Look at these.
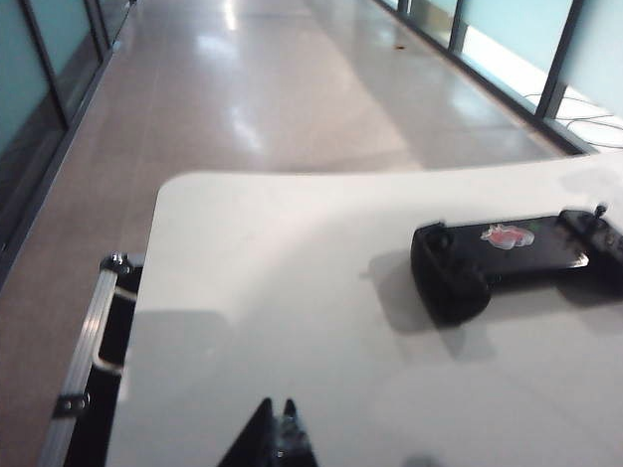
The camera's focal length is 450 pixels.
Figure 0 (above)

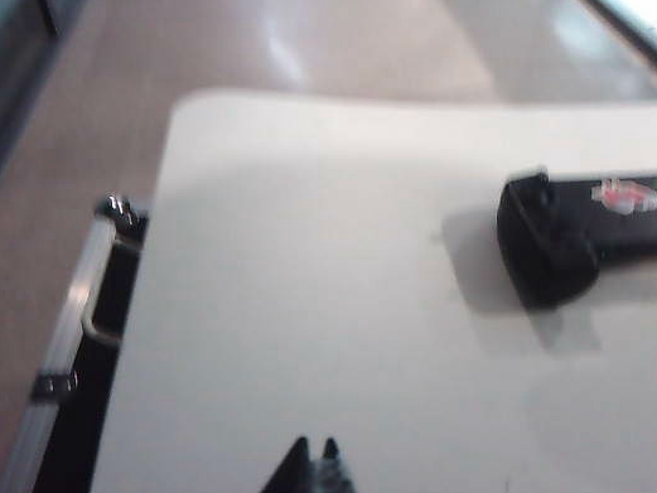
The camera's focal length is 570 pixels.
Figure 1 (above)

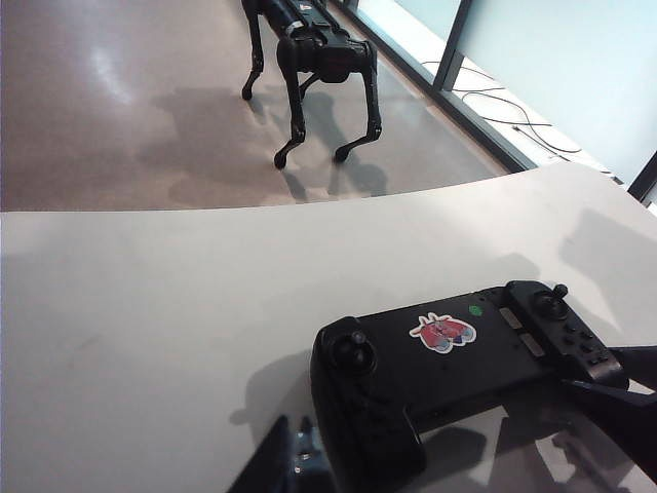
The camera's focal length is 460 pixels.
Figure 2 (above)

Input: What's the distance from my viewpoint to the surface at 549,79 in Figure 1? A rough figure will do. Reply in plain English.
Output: The range from the camera to the surface at 549,79 in Figure 1 is 6 ft.
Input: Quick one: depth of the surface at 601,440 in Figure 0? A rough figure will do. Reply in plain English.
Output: The scene depth at the surface at 601,440 in Figure 0 is 1 ft.
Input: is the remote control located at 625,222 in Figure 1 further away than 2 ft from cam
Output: no
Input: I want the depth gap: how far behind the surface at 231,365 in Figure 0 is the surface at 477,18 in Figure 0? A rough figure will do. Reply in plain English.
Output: The camera's distance to the surface at 477,18 in Figure 0 is greater than its distance to the surface at 231,365 in Figure 0 by 7 ft.
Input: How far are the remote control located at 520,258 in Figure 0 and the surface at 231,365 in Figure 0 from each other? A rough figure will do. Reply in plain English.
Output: A straight line from the remote control located at 520,258 in Figure 0 to the surface at 231,365 in Figure 0 would be 1 ft long.
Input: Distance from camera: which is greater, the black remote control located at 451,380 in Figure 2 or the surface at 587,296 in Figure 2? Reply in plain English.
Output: From the camera's viewpoint, the farther of the black remote control located at 451,380 in Figure 2 and the surface at 587,296 in Figure 2 is the surface at 587,296 in Figure 2.
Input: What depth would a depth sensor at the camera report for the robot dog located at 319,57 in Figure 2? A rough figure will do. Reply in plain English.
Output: The camera is separated from the robot dog located at 319,57 in Figure 2 by 4 ft.
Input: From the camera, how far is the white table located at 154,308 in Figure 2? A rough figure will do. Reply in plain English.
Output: The white table located at 154,308 in Figure 2 is at a depth of 1 ft.
